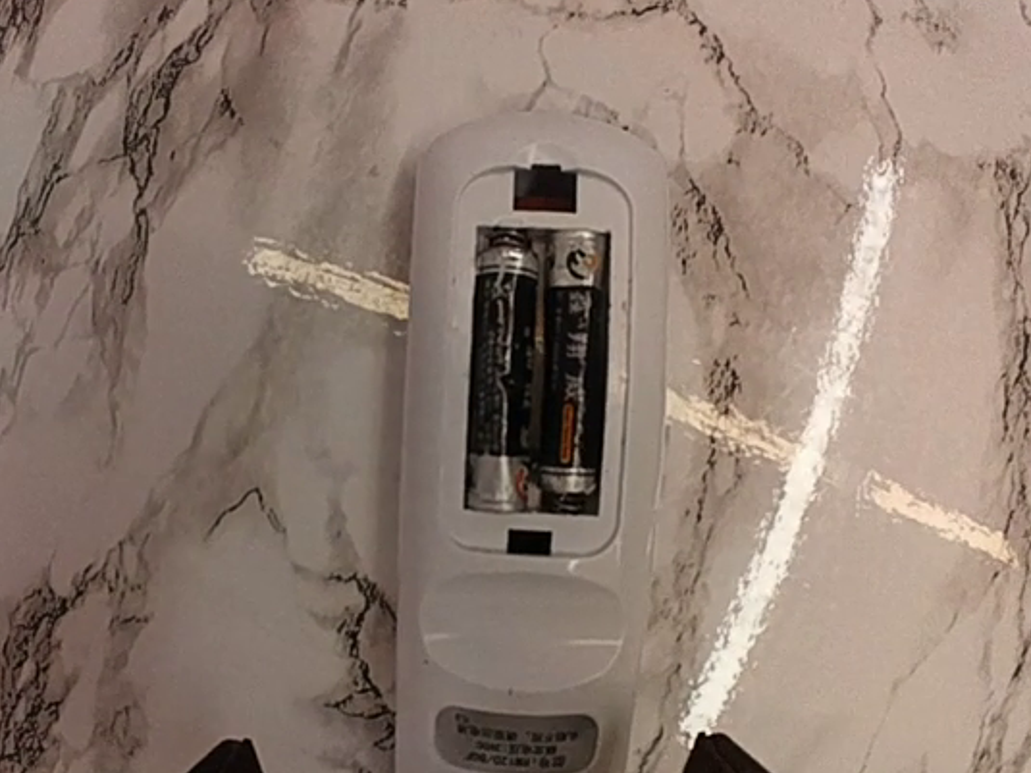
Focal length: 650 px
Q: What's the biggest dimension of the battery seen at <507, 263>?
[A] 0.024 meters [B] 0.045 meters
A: B
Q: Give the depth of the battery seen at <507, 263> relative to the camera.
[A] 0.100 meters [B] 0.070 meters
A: A
